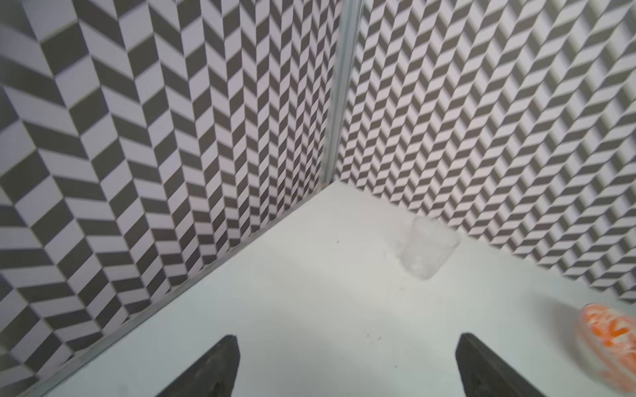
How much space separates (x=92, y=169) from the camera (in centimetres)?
22.8

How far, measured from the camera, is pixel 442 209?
55.0 cm

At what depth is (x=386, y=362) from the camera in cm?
31.8

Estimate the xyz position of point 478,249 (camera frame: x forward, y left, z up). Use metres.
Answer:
(0.542, -0.360, -0.096)

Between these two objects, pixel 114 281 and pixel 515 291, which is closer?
pixel 114 281

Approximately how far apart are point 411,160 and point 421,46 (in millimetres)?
216

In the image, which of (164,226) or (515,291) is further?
(515,291)

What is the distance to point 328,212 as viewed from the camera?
0.57 meters

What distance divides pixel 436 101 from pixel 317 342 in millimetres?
483

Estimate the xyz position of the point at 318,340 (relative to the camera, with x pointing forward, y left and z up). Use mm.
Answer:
(331, 18, -186)

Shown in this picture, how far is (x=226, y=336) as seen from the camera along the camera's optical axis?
90mm

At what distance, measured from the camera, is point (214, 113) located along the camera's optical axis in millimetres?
316

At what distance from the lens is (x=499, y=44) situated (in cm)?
39.2

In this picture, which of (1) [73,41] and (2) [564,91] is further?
(2) [564,91]

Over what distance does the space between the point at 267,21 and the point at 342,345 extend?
0.47m

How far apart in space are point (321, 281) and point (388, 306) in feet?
0.41

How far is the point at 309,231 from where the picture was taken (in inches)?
19.72
